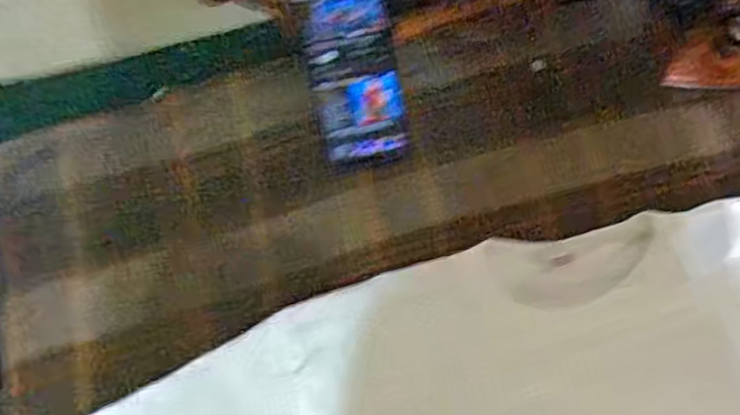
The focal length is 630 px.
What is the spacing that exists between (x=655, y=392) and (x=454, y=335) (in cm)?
17.9

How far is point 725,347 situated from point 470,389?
222 mm

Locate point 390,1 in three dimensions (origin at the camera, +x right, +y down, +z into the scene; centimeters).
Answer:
(2.2, -18.7, 60.0)

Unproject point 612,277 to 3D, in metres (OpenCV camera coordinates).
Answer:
(0.213, 0.061, 0.531)

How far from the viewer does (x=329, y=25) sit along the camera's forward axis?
0.587 m

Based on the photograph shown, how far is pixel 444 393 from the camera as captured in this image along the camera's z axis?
532 mm

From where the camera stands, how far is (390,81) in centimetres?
60.6

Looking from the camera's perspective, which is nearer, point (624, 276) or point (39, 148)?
point (624, 276)

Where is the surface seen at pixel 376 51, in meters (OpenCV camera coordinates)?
(0.009, -0.143, 0.604)

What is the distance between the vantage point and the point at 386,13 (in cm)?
60.0

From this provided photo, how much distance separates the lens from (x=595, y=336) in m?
0.525

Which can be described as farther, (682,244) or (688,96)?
(688,96)

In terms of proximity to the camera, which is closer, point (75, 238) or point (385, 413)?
point (385, 413)

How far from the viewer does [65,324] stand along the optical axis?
0.554m

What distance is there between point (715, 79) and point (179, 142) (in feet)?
1.745

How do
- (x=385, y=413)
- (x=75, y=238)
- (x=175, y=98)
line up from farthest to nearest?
(x=175, y=98) → (x=75, y=238) → (x=385, y=413)

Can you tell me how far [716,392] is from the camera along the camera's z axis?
0.488 m

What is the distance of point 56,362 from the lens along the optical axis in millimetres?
540

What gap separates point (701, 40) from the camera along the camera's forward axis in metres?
0.611

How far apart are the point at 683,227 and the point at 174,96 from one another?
50.0 centimetres

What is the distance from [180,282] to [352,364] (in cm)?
17.9

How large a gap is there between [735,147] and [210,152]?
1.699 ft

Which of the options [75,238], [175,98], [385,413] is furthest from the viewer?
[175,98]
